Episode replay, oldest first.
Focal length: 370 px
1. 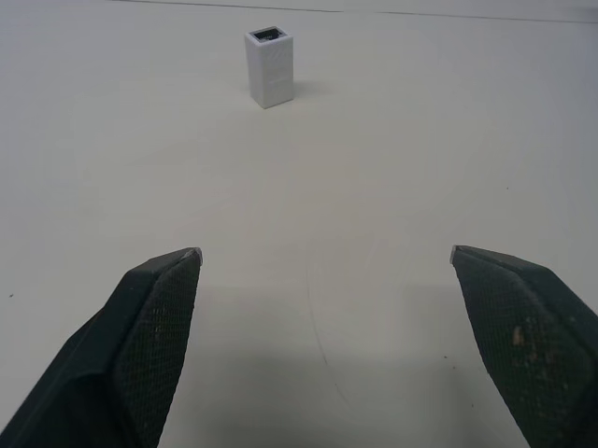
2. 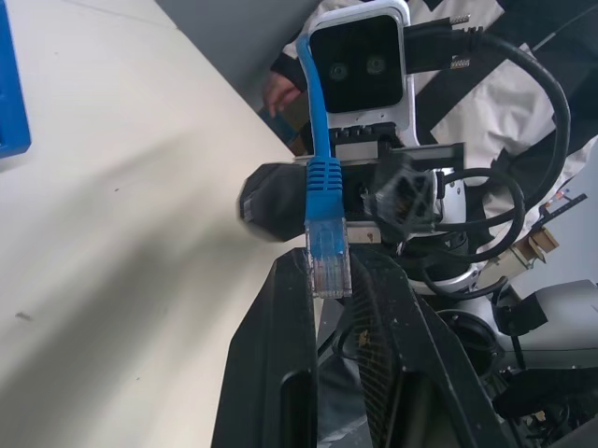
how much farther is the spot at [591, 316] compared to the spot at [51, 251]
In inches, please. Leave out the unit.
3
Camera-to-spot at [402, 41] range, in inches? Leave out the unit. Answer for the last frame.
6
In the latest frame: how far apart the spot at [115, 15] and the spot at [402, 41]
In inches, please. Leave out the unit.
17
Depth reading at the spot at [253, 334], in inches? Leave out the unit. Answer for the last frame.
3
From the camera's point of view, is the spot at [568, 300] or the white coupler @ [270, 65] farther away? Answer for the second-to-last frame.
white coupler @ [270, 65]
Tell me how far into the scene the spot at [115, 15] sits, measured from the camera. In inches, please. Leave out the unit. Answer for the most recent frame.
17
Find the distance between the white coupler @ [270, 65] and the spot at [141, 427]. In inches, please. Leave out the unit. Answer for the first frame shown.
7
